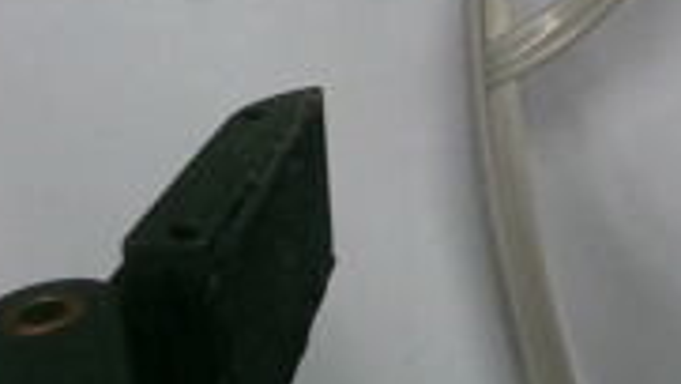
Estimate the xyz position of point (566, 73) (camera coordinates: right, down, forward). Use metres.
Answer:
(0.046, -0.024, 0.163)

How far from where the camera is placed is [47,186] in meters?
0.178

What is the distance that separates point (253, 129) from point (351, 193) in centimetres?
7.6

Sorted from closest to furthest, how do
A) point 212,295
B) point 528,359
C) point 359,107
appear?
point 212,295
point 528,359
point 359,107

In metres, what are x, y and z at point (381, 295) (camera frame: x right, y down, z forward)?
(0.008, 0.019, 0.157)

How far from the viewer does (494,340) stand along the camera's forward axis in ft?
0.492

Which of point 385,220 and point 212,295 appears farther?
point 385,220

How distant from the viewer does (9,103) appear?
186 mm

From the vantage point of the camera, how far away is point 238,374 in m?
0.075

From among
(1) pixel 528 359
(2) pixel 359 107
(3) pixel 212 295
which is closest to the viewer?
(3) pixel 212 295

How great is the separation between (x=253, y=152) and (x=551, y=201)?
0.087 metres

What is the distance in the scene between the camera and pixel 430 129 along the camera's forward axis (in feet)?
0.543

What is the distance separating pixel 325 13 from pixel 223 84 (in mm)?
26

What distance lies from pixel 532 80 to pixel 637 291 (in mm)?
48

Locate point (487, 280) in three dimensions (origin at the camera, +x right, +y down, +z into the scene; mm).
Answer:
(28, 17, 154)

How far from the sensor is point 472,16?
0.164 metres

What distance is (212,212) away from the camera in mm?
75

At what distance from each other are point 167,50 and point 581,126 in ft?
0.294

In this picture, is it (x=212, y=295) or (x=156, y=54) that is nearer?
(x=212, y=295)

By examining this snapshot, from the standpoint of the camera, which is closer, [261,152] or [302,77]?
[261,152]

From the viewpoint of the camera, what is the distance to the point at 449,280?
0.155 m

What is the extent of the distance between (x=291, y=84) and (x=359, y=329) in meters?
0.053

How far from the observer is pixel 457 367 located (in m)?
0.150
